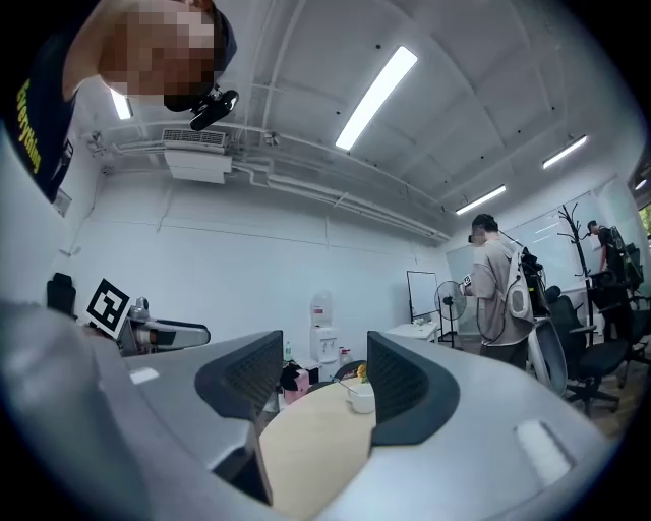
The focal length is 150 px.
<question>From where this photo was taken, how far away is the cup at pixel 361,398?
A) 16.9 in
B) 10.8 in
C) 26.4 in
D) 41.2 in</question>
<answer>A</answer>
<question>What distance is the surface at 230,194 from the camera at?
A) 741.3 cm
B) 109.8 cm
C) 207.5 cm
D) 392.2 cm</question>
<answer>C</answer>
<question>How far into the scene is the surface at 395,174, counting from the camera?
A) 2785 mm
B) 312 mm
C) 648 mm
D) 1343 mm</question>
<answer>A</answer>
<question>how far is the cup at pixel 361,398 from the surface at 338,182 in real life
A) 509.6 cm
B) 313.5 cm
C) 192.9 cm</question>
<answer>B</answer>
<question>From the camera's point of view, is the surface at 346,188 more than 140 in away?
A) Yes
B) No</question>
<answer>B</answer>
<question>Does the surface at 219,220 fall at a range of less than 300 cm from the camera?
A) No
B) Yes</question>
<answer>B</answer>
